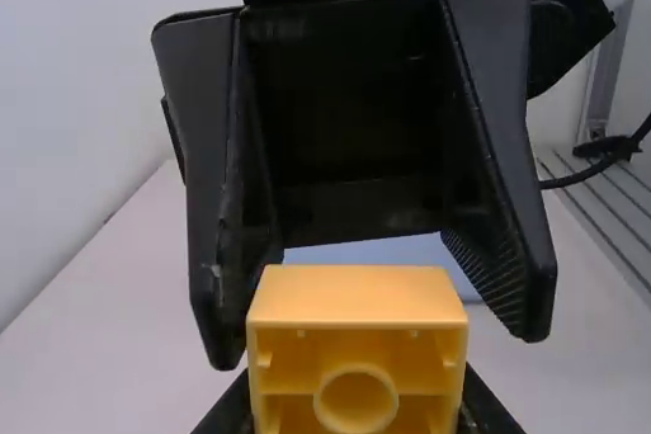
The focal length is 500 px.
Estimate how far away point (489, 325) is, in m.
0.499
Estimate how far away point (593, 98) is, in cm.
86.4
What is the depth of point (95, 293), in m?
0.557
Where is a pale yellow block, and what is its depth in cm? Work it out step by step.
Location: (357, 347)
Opposite edges: (251, 388), (461, 388)
Apparent size = 461 - 251 = 210 px
True size: about 3.2 cm
Depth = focal length * true size / apparent size = 500 * 3.2 / 210 = 7.6 cm
